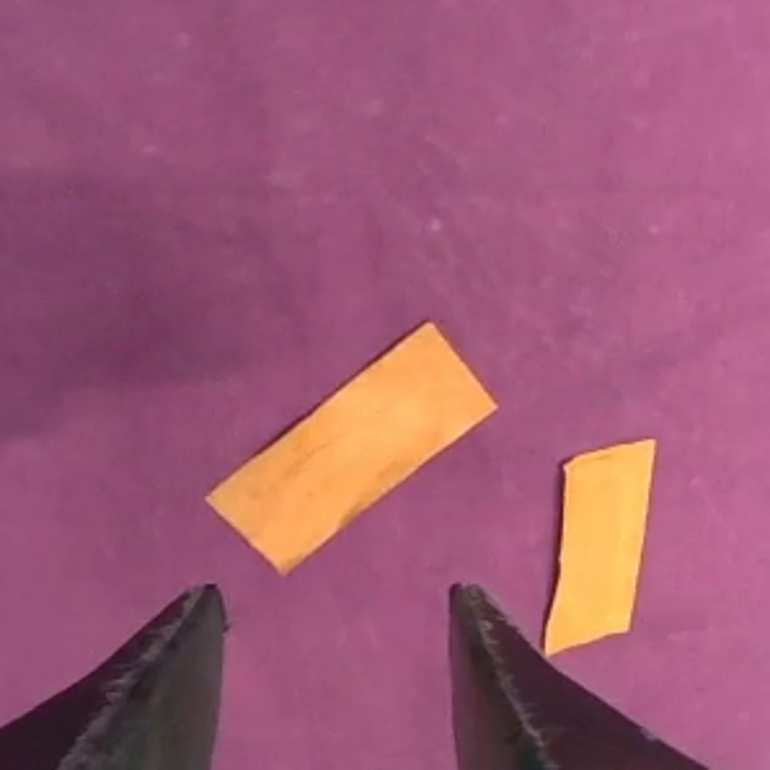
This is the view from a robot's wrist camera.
Find the distance between the small orange-brown strip at column 419, row 396 and the camera. Use a full sentence.
=> The z-distance from the camera to the small orange-brown strip at column 419, row 396 is 0.203 m.
wondering how long the small orange-brown strip at column 419, row 396 is
Use a full sentence.
=> At full length, the small orange-brown strip at column 419, row 396 measures close to 0.056 m.
What's the depth to the cloth at column 11, row 151? Use a full sentence.
=> The cloth at column 11, row 151 appears at a camera distance of 0.154 m.
